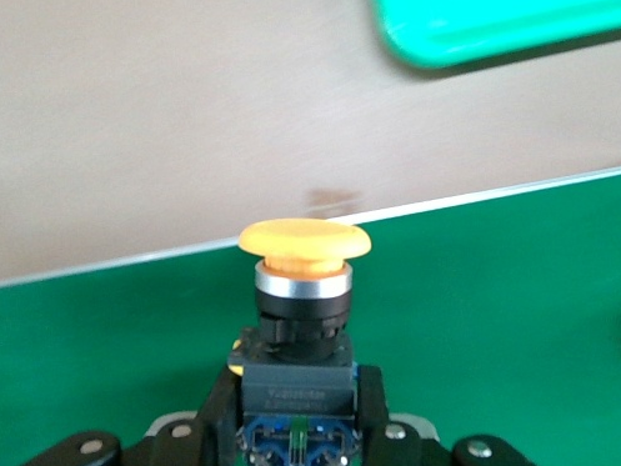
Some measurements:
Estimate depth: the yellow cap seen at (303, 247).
13.7cm.
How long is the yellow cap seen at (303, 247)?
3.8cm.
